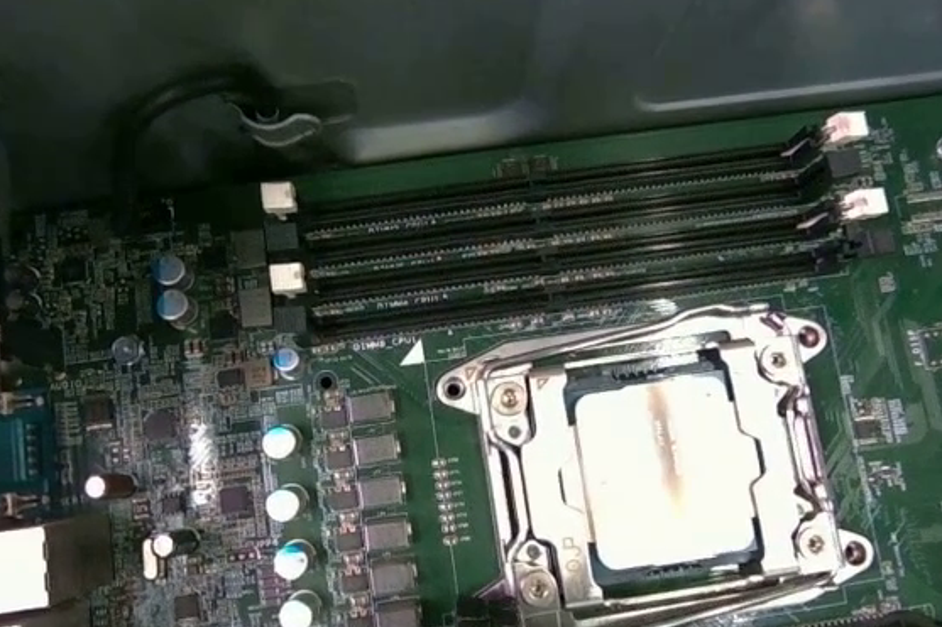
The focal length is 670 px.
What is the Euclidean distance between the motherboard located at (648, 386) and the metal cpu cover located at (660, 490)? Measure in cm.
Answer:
The distance is about 2.6 centimeters.
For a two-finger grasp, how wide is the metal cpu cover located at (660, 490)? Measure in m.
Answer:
It measures about 0.082 meters.
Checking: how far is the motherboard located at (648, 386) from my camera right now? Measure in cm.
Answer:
Close to 16.4 centimeters.
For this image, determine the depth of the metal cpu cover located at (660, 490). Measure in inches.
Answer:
Maybe 6.4 inches.
